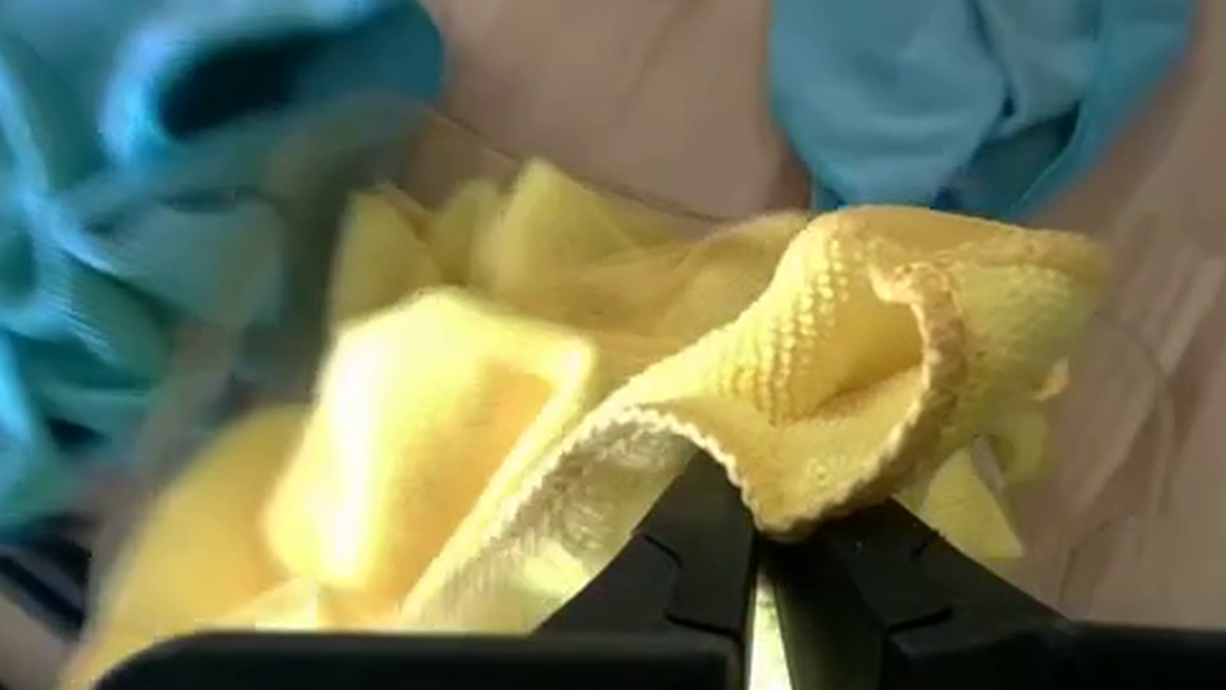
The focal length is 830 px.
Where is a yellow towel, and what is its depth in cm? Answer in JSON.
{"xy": [545, 348], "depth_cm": 21.7}
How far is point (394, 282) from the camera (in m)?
0.271
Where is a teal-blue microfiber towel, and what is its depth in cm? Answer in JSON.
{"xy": [982, 16], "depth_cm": 32.5}
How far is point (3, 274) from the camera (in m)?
0.237
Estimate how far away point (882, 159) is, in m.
0.305
